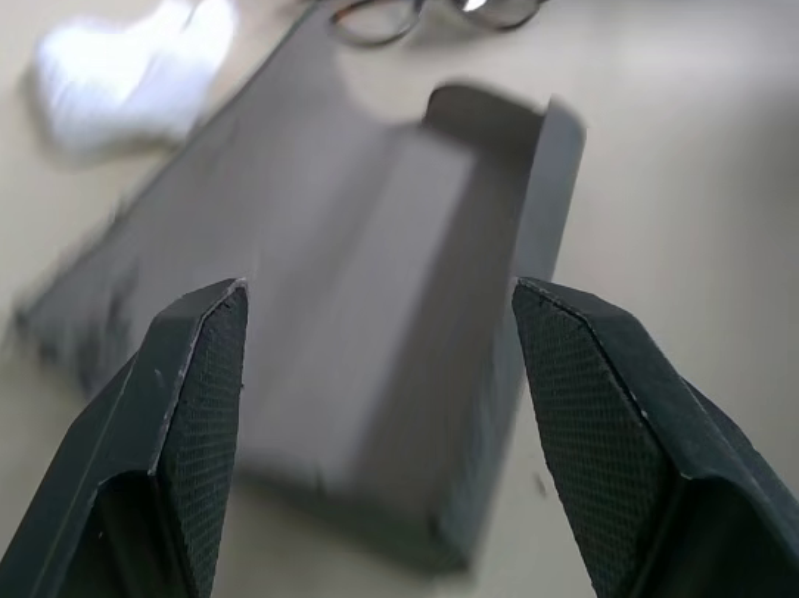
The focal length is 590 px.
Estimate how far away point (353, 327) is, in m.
0.165
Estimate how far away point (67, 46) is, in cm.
23.3
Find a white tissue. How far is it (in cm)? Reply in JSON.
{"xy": [112, 83], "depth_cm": 22.2}
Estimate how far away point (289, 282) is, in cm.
18.1
